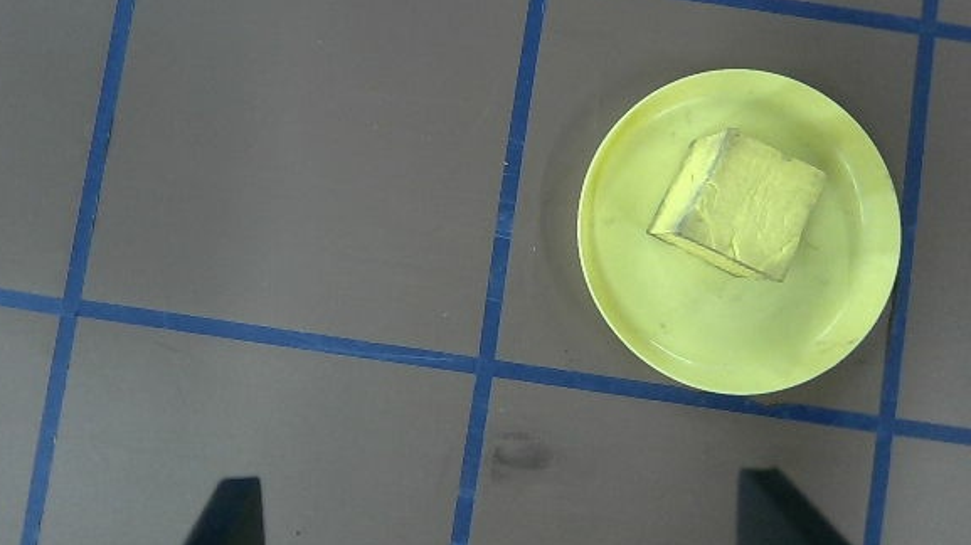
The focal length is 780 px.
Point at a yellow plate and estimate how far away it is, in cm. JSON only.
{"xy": [719, 332], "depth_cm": 44.9}
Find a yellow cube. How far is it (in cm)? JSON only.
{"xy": [737, 206], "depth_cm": 39.6}
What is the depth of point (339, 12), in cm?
46.0
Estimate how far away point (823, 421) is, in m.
0.452
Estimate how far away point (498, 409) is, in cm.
45.0
